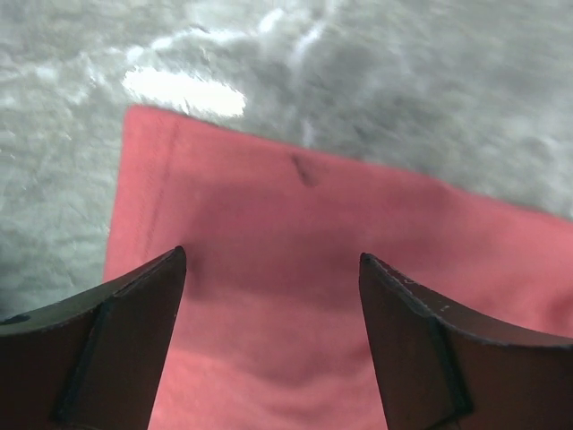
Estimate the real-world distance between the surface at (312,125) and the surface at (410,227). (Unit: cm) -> 6.4
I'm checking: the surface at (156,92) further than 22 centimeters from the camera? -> No
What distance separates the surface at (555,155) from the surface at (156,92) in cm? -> 17.1
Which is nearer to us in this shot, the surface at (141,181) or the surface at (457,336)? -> surface at (457,336)
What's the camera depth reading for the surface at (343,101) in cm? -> 14.2
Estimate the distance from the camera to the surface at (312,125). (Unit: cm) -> 14.5
